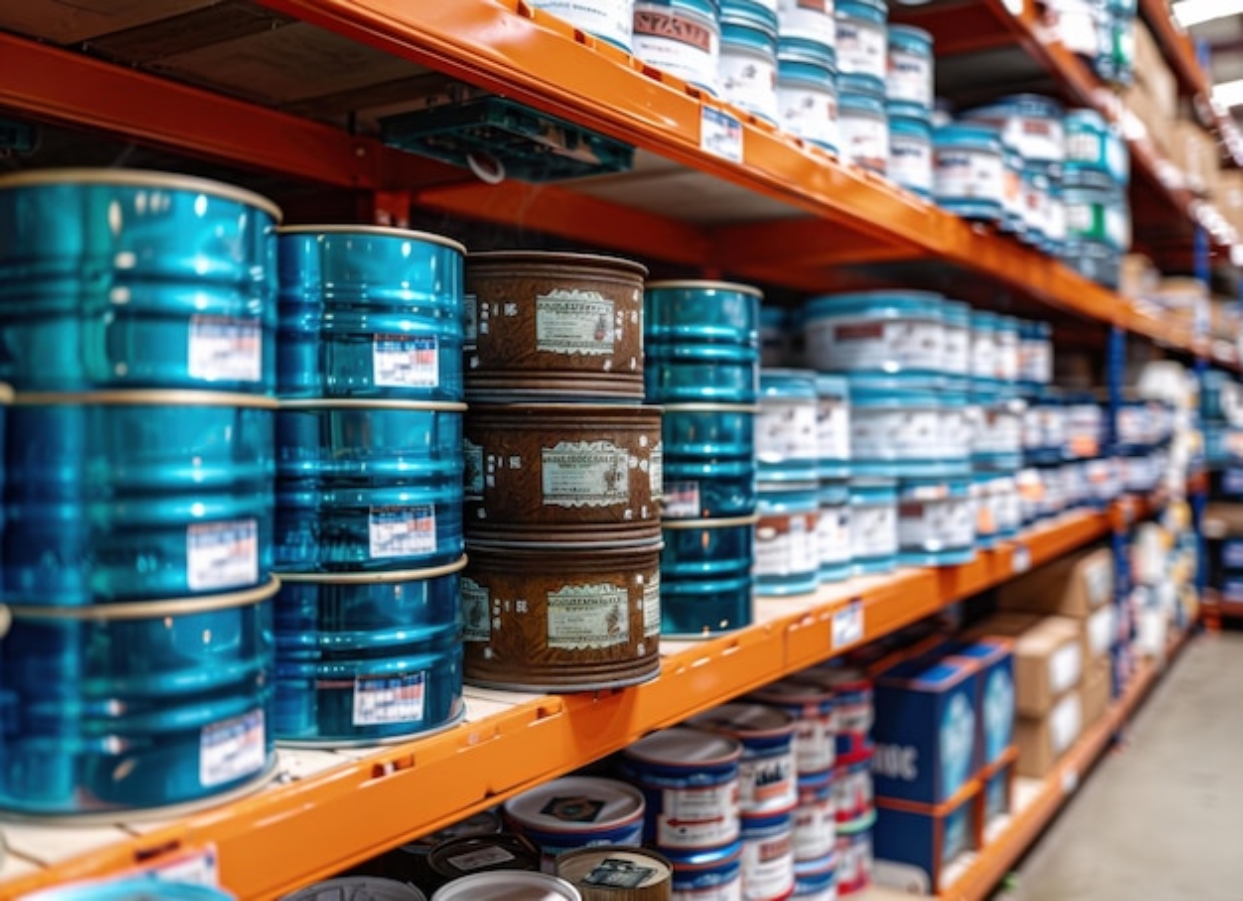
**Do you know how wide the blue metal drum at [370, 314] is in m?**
Something like 0.19 m.

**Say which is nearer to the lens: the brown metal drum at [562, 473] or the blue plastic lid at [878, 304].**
That would be the brown metal drum.

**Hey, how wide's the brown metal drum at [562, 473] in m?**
Somewhere near 0.21 m.

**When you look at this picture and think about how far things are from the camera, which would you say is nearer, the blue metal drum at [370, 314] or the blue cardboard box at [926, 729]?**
The blue metal drum, I think.

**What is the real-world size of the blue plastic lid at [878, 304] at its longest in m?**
0.23 m.

